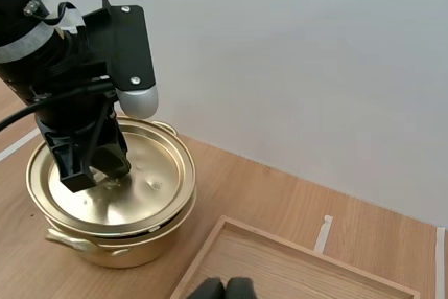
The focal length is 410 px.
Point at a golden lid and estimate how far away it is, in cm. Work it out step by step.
Location: (130, 205)
Edges: (39, 208), (189, 153)
Apparent size = sqrt((189 - 39)^2 + (208 - 153)^2) = 160 px
Actual size: about 16.8 cm
Depth = focal length * actual size / apparent size = 410 * 16.8 / 160 = 43.0 cm
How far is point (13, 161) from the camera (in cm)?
54.0
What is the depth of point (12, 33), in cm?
26.4
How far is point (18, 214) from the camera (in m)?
0.48
